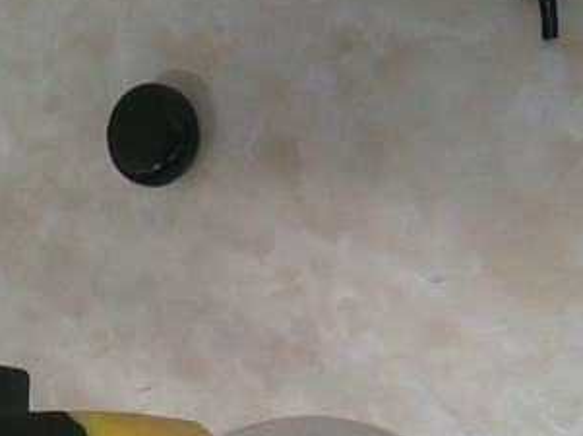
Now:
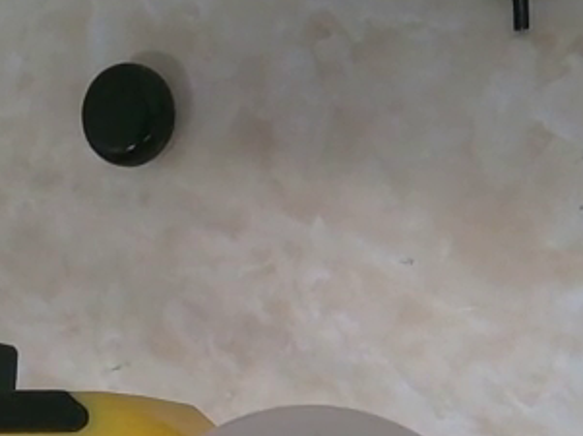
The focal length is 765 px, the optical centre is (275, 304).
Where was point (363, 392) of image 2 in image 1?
[392, 414]
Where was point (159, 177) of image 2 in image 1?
[185, 196]
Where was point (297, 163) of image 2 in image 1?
[322, 181]
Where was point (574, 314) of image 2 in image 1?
out of view
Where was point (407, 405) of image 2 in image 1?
[438, 428]
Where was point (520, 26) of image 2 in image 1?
[548, 35]
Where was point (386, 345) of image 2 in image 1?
[415, 366]
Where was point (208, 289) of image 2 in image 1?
[235, 309]
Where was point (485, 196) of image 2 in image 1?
[515, 212]
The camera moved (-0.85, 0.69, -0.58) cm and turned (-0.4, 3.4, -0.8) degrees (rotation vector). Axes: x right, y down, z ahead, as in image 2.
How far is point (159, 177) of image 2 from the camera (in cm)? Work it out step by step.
Same point in image 1: (185, 196)
Lens distortion: small
With the camera's turn undone = (185, 196) rotated by (0.4, -3.4, 0.8) degrees = (140, 188)
Parallax in x = 140 - 159 = -19 px
Pixels from centre = 140 - 275 = -135 px
Depth = (focal length × move right - pixels from centre × move ahead) / parallax = (765 × (-0.85) - (-135) × (-0.58)) / (-19) = (-650.25 - 78.3) / (-19) = -728.55 / (-19) = 38.3 cm
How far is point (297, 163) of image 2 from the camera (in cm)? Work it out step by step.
Same point in image 1: (322, 181)
Lens distortion: small
With the camera's turn undone = (322, 181) rotated by (0.4, -3.4, 0.8) degrees = (278, 176)
Parallax in x = 278 - 297 = -19 px
Pixels from centre = 278 - 275 = 3 px
Depth = (focal length × move right - pixels from centre × move ahead) / parallax = (765 × (-0.85) - 3 × (-0.58)) / (-19) = (-650.25 - (-1.74)) / (-19) = -648.51 / (-19) = 34.1 cm
